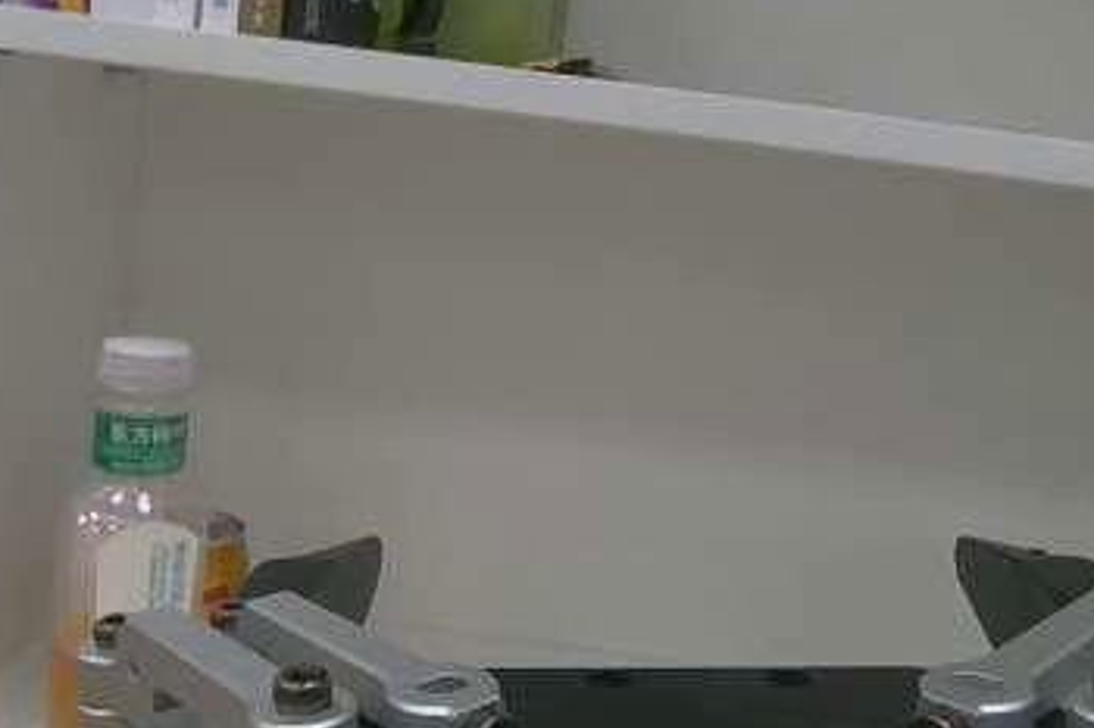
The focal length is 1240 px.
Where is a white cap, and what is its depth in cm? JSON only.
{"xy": [135, 364], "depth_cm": 54.5}
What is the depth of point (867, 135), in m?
0.509
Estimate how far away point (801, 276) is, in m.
0.760
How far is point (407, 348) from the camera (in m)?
0.770
